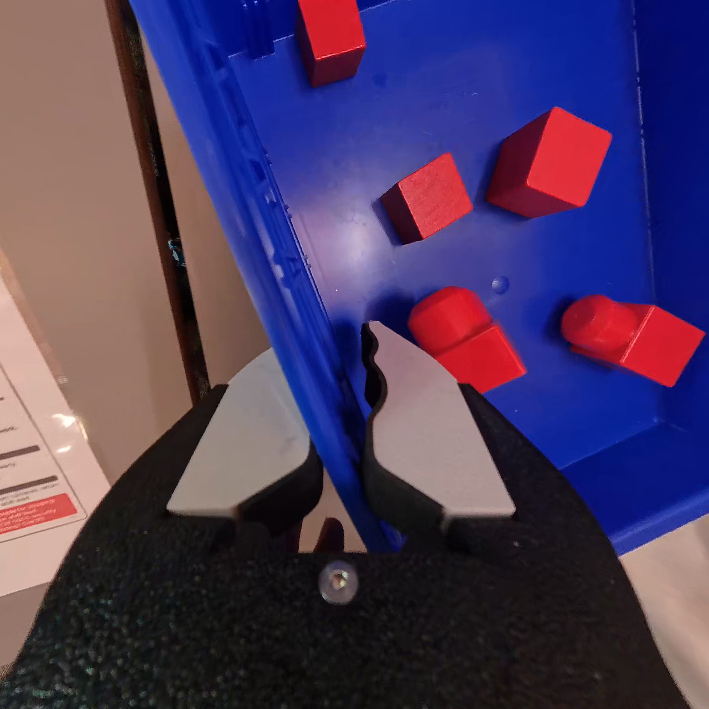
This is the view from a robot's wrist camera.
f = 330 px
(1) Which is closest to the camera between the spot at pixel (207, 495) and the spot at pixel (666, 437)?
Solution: That would be the spot at pixel (207, 495).
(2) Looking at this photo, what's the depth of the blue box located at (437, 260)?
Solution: It's 6.6 in away.
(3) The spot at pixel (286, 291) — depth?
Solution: It's roughly 2.9 in from the lens.
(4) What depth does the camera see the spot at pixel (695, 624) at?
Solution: Looks like 15.3 in.
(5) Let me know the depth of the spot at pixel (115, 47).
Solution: It's about 6.5 in away.
